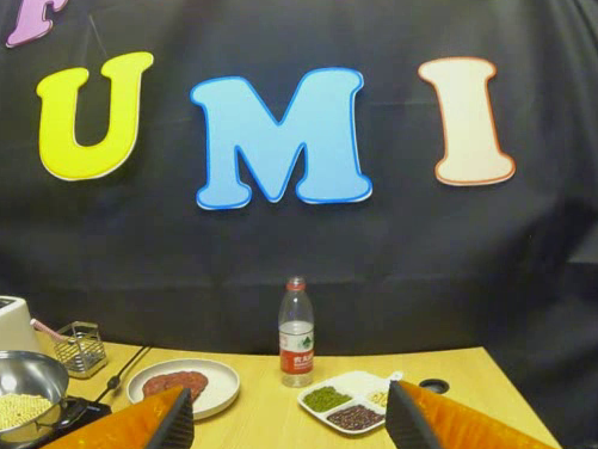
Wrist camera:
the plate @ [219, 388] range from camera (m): 0.61
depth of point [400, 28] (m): 0.71
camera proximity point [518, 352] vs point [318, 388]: point [318, 388]
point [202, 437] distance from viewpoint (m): 0.47
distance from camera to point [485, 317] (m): 0.70
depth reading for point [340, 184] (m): 0.74
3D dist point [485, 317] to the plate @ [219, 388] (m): 0.54
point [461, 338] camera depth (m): 0.70
